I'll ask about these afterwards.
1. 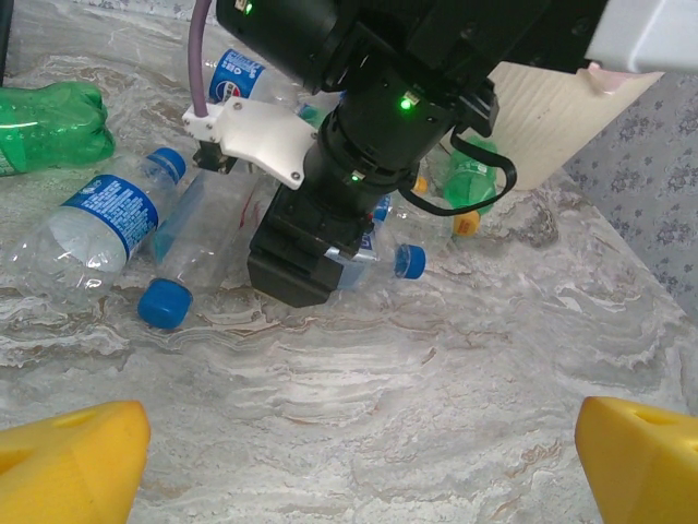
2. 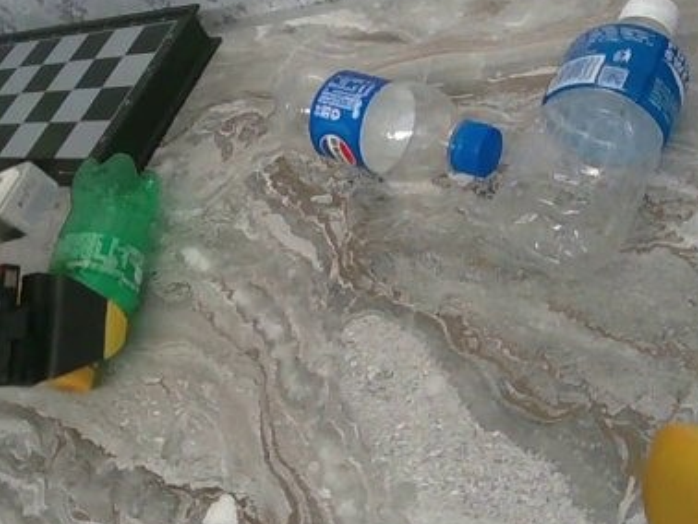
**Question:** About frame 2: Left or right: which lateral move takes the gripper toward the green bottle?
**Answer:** left

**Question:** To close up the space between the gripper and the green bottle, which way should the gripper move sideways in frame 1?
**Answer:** left

